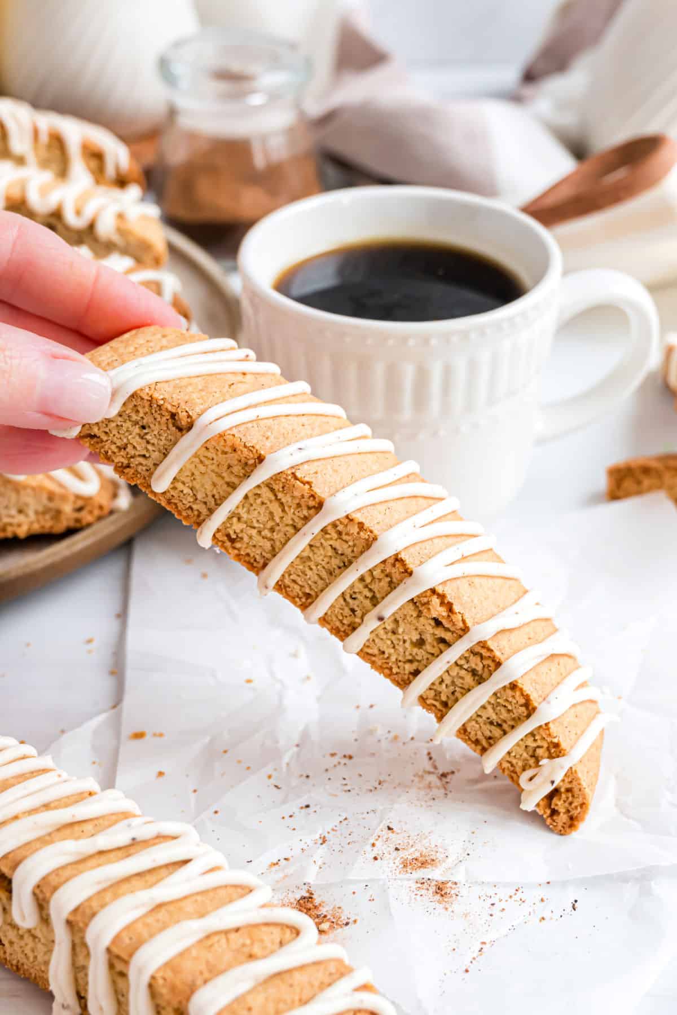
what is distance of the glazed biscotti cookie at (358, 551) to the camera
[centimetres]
38.8 cm
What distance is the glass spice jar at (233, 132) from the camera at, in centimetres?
57.2 cm
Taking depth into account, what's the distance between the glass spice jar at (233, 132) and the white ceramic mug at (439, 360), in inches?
7.2 in
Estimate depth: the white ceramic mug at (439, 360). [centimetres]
42.6 cm
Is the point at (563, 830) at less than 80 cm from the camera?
yes
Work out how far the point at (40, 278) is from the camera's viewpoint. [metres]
0.437 m
